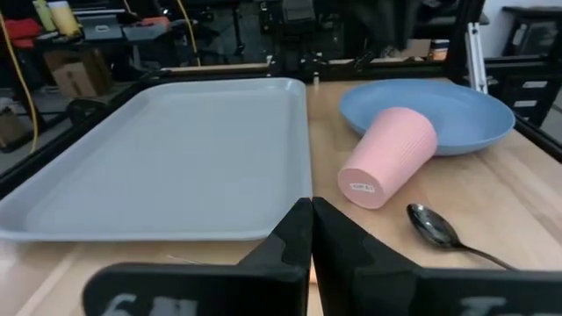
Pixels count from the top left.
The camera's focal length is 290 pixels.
Should the operator aim the camera further left or right to push the plate @ [471, 118] out of the frame sooner?
Answer:
left
Laying a cloth over one half of the frame, left or right, which half leaves the spoon @ [434, 227] uncovered?
Answer:
left
